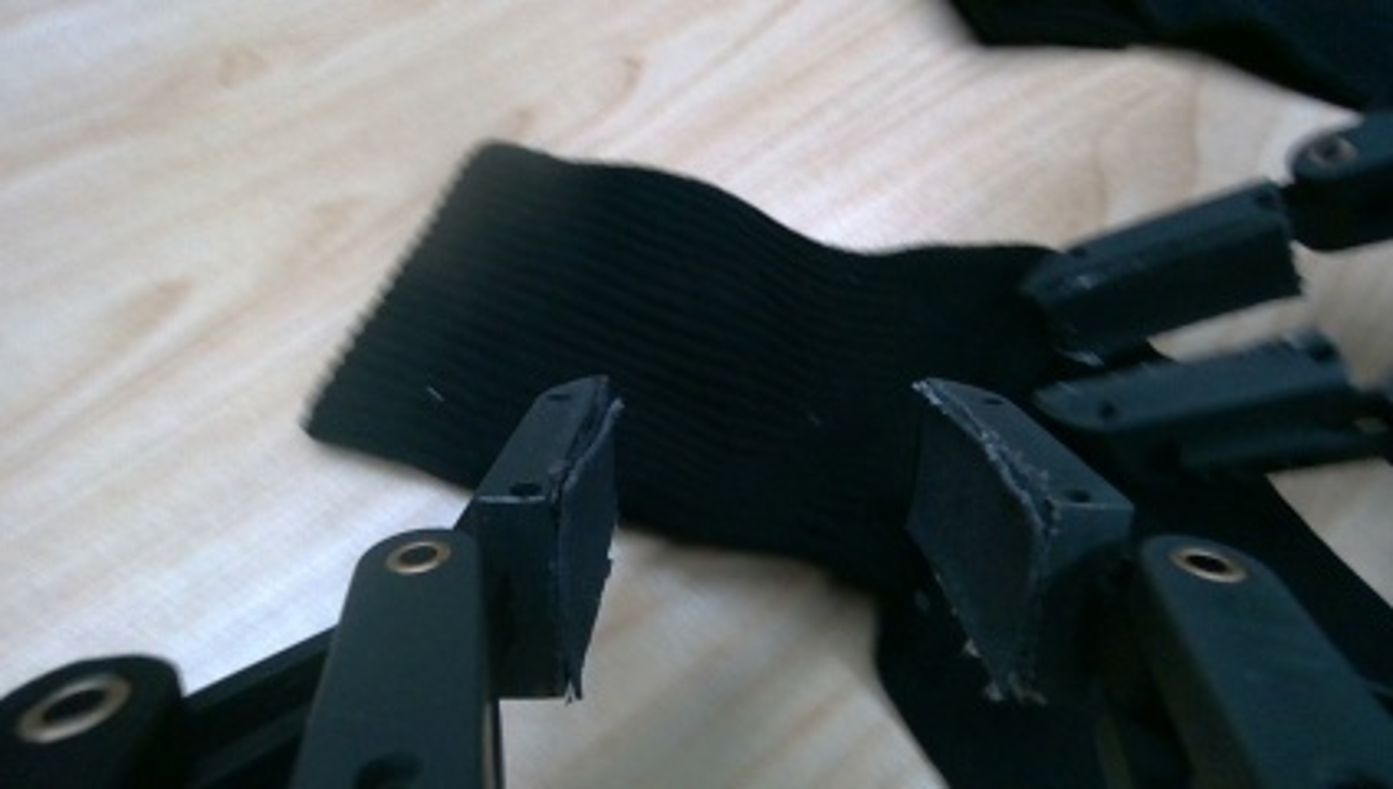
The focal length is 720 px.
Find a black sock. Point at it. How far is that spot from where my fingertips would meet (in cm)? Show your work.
Where the fingertips would meet: at (757, 442), depth ≈ 11.4 cm
Black sock: at (724, 353), depth ≈ 11.9 cm
Ahead = object depth − fingertip depth = 11.9 − 11.4 = 0.5 cm
Right of the fingertips ≈ -0.5 cm
Down from the fingertips ≈ -1.4 cm
Total distance = √(ahead² + right² + down²) = √(0.5² + (-0.5)² + (-1.4)²) = 1.6 cm
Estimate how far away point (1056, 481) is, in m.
0.071
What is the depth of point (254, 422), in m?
0.129
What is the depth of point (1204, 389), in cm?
9.3
